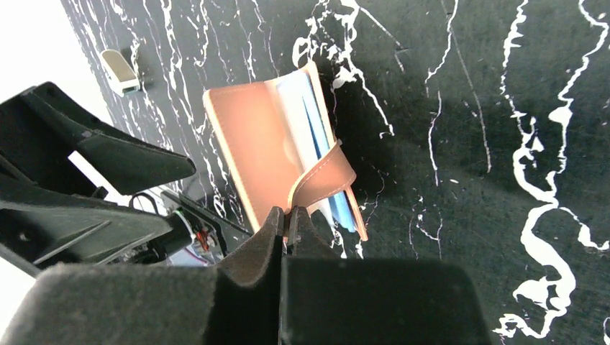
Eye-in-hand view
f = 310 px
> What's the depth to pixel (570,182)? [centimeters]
That's 13.5 cm.
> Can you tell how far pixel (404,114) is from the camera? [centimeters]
I'd estimate 17.6 cm.
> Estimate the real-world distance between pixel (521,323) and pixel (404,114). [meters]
It's about 0.140 m.
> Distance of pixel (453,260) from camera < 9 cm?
no
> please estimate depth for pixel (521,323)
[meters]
Roughly 0.180 m.
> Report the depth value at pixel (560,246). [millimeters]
Pixel (560,246) sits about 148 mm away.
